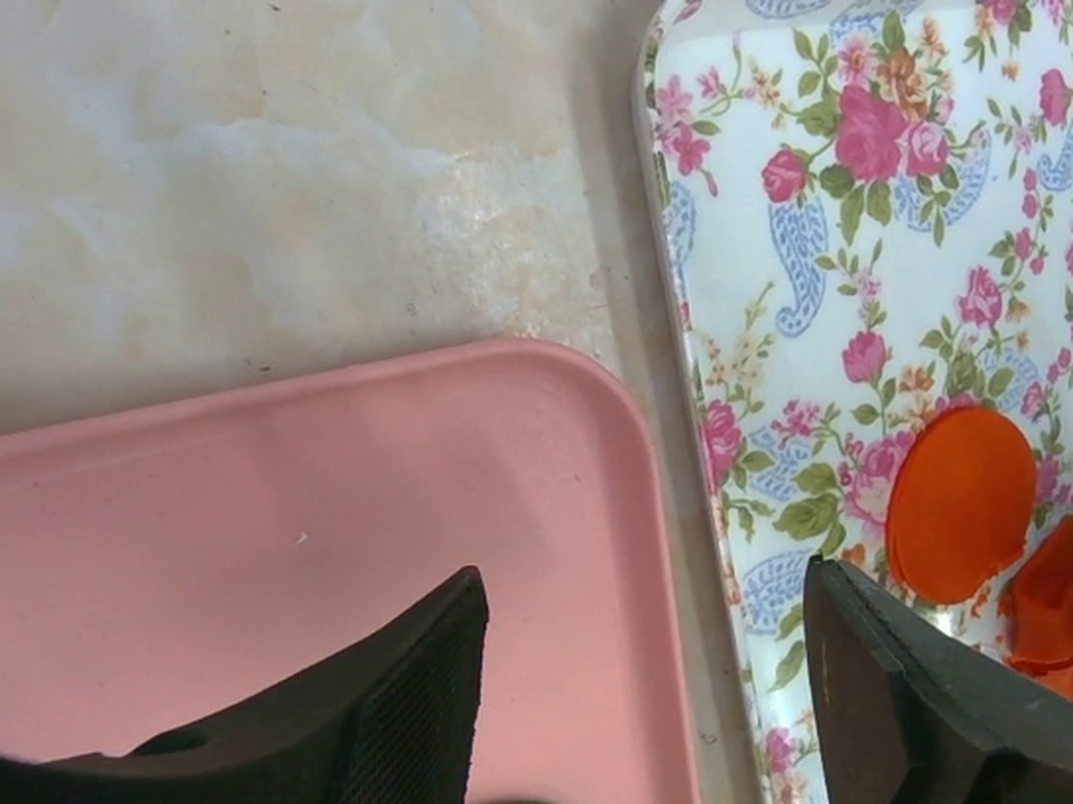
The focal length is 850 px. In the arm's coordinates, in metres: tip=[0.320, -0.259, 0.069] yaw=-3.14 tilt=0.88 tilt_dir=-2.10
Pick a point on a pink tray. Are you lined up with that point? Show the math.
Pink tray: pixel (77, 576)
Where the gripper would land if lowered vertically: (541, 530)
Gap right in the picture ~ -0.087 m
Gap up in the picture ~ 0.001 m
Picture right, in the arm's axes = (cos(yaw), sin(yaw)) = (cos(-3.14), sin(-3.14)) = (-1.000, -0.002)
Picture up, in the arm's axes = (-sin(yaw), cos(yaw)) = (0.002, -1.000)
Move = gap right * picture right + gap up * picture up = -0.087 * (-1.000, -0.002) + 0.001 * (0.002, -1.000) = (0.087, -0.001) m
Goal = tip + move = (0.320, -0.259) + (0.087, -0.001) = (0.407, -0.260) m
Distance to move = sqrt(0.087**2 + (-0.001)**2) = 0.087 m
Lined up (within 0.02 m)? 0.087 >= 0.02, so no
